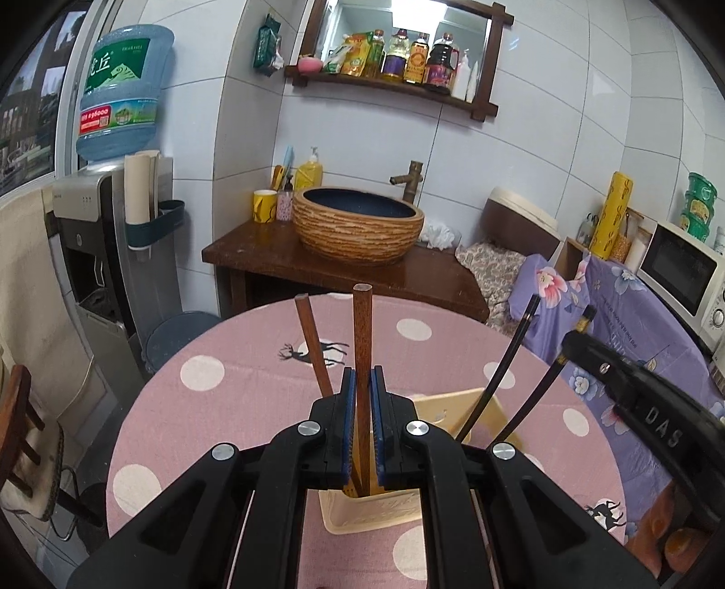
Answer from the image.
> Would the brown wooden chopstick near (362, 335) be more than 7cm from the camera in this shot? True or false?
True.
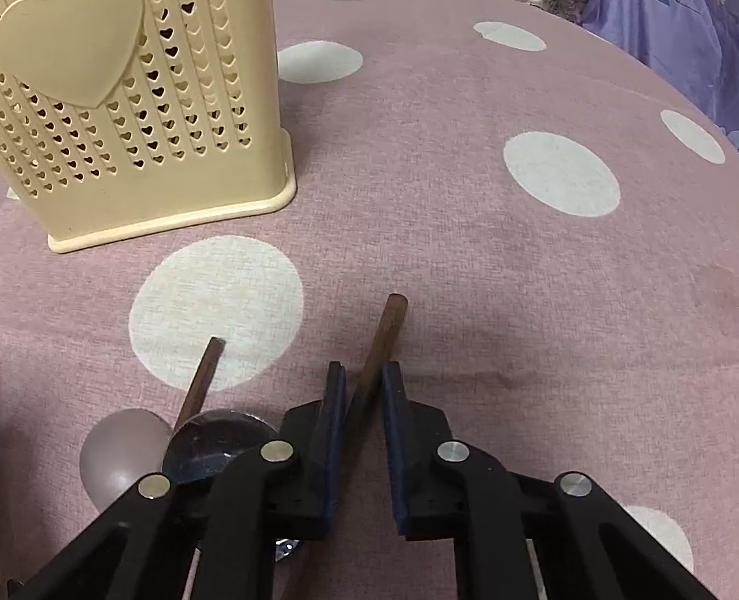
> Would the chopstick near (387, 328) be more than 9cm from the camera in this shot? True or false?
True.
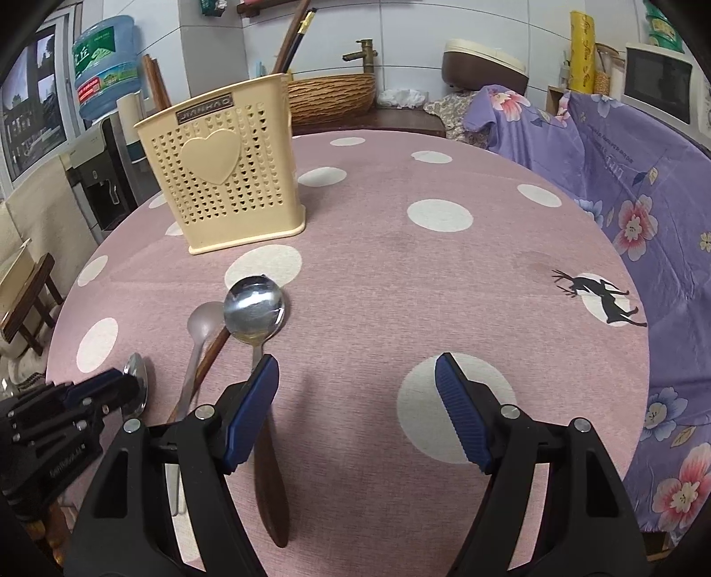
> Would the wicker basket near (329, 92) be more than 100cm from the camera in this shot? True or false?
False.
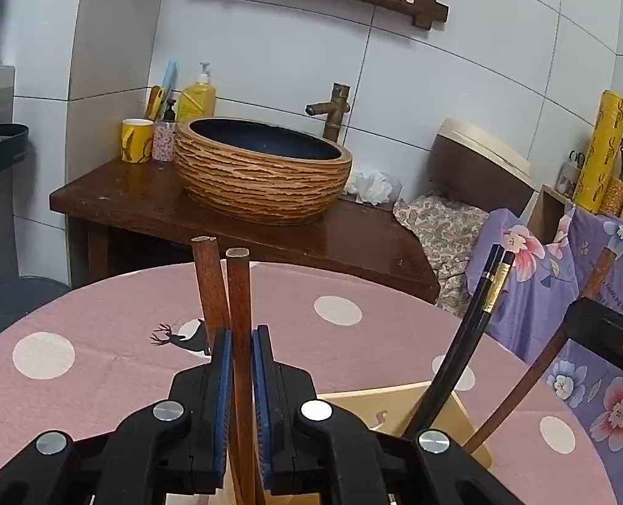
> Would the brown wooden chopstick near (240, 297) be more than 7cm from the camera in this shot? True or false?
True.
